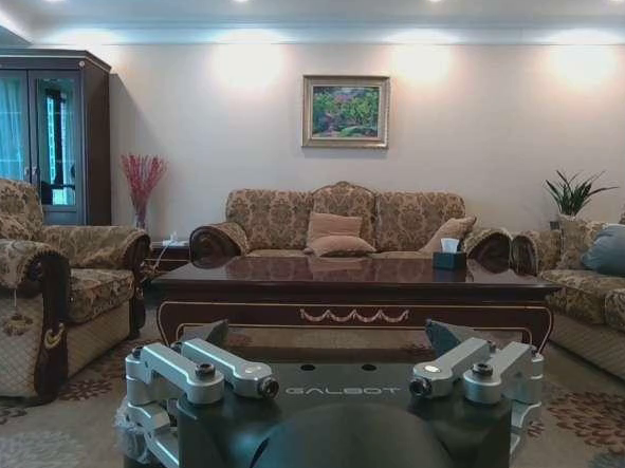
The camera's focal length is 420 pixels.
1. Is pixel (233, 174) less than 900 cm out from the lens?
Yes
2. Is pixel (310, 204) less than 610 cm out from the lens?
Yes
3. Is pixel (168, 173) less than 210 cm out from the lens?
No
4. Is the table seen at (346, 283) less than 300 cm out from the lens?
Yes
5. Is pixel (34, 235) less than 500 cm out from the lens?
Yes
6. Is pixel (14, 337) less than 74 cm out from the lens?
No
